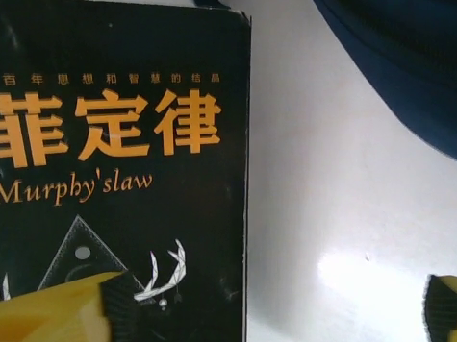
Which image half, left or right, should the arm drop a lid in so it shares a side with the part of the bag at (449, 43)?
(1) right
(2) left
1
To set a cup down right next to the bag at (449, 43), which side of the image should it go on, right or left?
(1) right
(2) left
1
